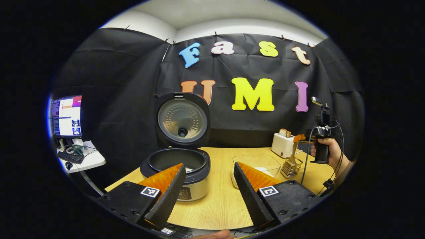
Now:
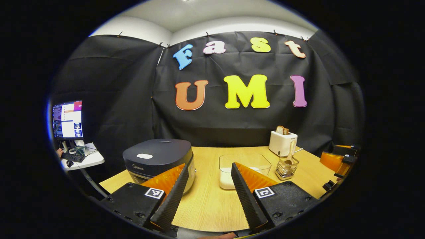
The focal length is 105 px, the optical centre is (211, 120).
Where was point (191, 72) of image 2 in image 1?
[197, 71]
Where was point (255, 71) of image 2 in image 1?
[262, 75]
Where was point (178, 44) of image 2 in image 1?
[184, 42]
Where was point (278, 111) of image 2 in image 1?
[281, 114]
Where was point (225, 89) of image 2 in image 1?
[232, 90]
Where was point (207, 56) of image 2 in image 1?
[215, 56]
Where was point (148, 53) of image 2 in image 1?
[154, 49]
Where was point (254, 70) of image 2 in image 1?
[261, 74]
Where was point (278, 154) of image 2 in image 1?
[280, 155]
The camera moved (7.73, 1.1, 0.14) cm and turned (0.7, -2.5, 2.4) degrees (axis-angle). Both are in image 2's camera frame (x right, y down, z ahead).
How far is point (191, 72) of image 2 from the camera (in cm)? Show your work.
In image 1: (197, 71)
Lens distortion: too large to triangulate
Depth by eye: about 83.7 cm
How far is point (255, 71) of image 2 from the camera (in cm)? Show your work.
In image 1: (262, 75)
Lens distortion: too large to triangulate
Depth by eye: about 66.2 cm
